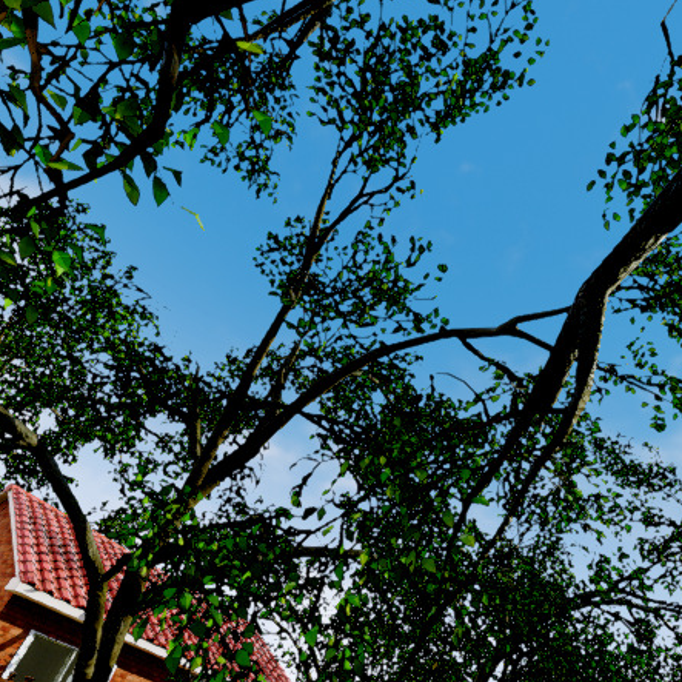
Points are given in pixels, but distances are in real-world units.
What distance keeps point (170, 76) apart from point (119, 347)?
375 inches

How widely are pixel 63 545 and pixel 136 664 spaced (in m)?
4.62

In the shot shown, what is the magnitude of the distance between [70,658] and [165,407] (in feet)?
31.7

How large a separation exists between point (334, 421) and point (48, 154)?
7997 mm

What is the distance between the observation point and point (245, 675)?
19.1ft

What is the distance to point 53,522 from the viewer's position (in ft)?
60.8

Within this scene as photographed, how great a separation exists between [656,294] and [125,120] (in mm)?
9439

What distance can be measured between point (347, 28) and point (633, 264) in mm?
6137

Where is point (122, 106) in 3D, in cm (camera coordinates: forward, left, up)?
(242, 99, 108)

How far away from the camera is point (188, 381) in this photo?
1125 cm

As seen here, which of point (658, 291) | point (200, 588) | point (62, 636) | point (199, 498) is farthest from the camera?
point (62, 636)

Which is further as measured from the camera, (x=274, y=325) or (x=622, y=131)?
(x=274, y=325)

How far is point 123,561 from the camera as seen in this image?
7859 mm

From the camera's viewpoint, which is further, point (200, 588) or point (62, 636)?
point (62, 636)

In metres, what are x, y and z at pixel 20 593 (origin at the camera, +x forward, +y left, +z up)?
(14.04, 8.41, -6.76)

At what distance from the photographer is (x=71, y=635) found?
1519cm

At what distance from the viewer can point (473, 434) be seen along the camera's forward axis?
629 centimetres

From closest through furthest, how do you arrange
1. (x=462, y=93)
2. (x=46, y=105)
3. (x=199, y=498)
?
(x=46, y=105)
(x=199, y=498)
(x=462, y=93)

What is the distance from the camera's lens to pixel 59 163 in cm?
228

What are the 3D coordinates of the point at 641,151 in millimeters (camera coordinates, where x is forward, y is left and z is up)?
(5051, -3275, 2050)

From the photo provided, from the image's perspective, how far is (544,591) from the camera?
10552 millimetres

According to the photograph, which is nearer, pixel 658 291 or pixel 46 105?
pixel 46 105

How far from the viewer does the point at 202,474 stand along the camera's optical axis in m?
9.78
